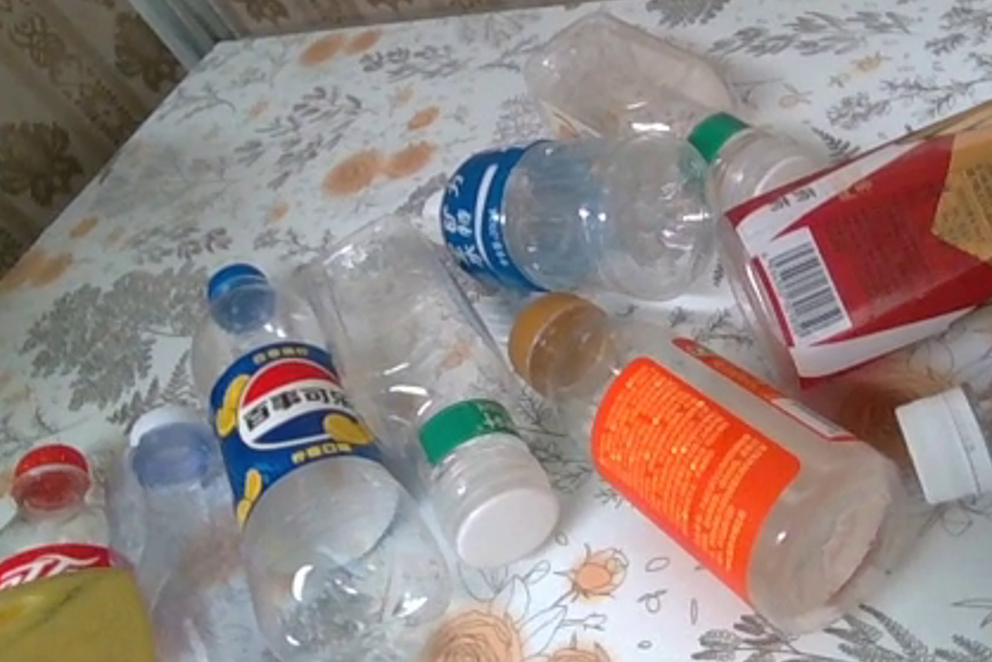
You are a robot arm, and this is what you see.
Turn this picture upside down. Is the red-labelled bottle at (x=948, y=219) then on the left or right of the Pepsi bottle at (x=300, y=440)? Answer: left
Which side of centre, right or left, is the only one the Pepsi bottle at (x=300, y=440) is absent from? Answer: right
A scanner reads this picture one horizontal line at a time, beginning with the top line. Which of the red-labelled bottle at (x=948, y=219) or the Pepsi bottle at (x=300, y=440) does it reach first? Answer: the red-labelled bottle
